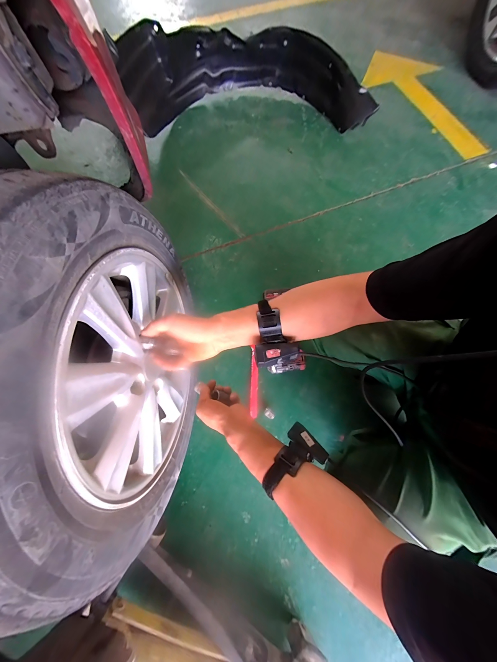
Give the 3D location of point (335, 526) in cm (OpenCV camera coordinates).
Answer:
(10.5, 23.7, 27.0)

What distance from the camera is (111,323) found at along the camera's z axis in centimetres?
30.3

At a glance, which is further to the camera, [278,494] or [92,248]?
[278,494]

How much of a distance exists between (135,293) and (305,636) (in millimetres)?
817

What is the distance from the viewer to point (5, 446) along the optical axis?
0.163m

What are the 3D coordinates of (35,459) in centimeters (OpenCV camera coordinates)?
(-17.6, 10.6, 18.5)

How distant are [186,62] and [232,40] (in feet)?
0.769

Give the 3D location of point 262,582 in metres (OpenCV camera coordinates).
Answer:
(0.036, 0.634, 0.563)

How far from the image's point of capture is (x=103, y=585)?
26.4cm

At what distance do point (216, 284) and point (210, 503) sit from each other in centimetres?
68.9

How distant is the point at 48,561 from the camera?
192 millimetres

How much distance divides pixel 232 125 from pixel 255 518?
1.617 metres

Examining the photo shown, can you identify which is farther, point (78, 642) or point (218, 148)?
point (218, 148)

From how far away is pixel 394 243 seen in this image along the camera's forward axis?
85.3 cm

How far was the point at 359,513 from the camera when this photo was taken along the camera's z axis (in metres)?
0.280

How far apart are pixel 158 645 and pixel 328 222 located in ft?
3.944

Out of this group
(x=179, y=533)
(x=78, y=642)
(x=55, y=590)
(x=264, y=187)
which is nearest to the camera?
(x=55, y=590)

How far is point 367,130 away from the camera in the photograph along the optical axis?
1.025 metres

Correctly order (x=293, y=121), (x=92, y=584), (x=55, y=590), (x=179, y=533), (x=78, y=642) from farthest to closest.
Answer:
(x=293, y=121)
(x=179, y=533)
(x=78, y=642)
(x=92, y=584)
(x=55, y=590)

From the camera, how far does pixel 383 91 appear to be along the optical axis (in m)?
1.163

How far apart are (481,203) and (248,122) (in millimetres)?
1087

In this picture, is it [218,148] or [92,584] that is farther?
[218,148]

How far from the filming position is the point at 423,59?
1175 millimetres
